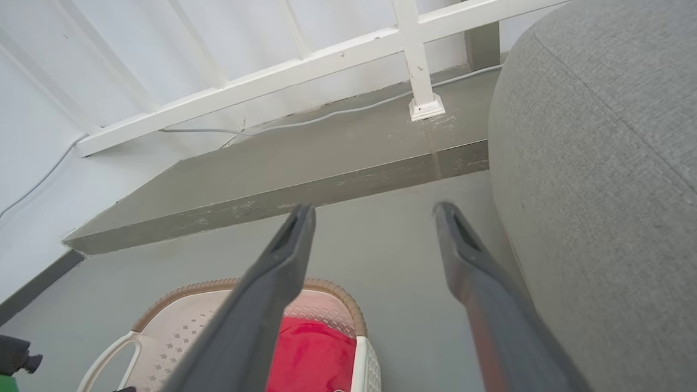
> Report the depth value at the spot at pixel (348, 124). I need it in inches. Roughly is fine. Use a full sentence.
In this image, the depth of the spot at pixel (348, 124) is roughly 29 in.
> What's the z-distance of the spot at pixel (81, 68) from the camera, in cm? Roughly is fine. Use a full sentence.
The camera is separated from the spot at pixel (81, 68) by 72 cm.
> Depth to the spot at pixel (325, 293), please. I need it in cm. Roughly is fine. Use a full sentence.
From the viewpoint of this photo, the spot at pixel (325, 293) is 32 cm away.
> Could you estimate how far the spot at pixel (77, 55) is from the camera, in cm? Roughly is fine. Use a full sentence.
The z-distance from the camera to the spot at pixel (77, 55) is 70 cm.
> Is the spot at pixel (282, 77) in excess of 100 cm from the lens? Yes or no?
no
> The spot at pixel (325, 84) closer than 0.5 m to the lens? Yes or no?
no
